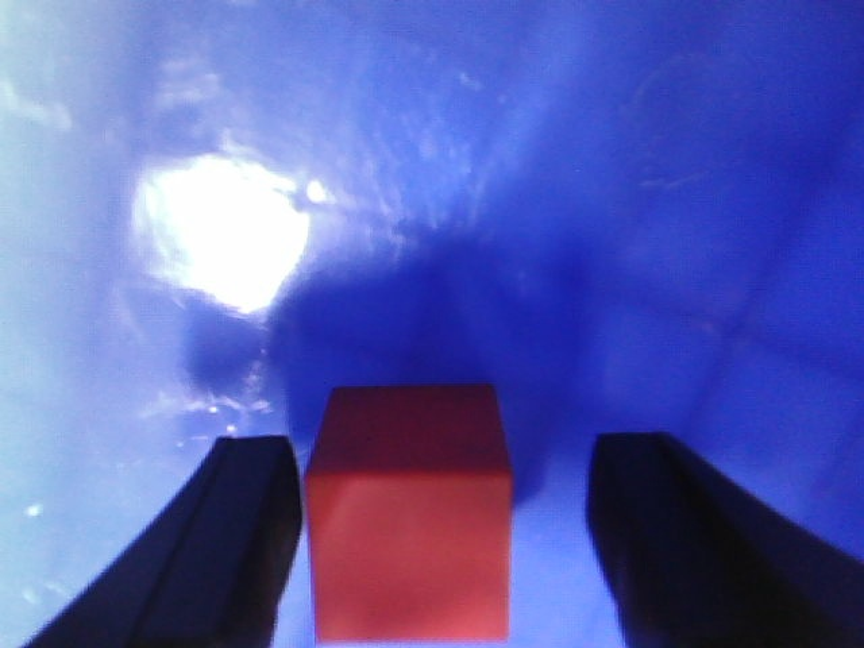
Lining up the fingers on the red cube at pixel (409, 528) means moving them 4 mm to the left and 8 mm down.
